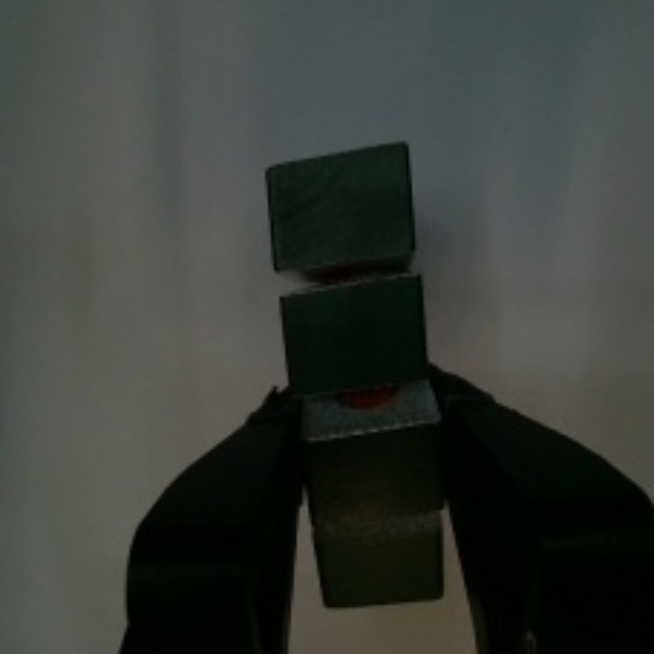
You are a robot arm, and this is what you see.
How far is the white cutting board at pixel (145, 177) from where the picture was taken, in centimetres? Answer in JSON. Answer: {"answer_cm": 18.6}
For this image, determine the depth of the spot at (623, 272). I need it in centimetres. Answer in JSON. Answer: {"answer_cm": 16.2}
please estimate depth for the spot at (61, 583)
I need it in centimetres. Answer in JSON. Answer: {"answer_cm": 21.4}
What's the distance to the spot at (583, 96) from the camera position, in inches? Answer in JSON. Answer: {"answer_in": 6.2}
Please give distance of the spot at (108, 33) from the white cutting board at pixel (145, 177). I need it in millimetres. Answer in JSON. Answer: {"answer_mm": 43}
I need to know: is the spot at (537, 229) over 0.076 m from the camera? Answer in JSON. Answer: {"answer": true}
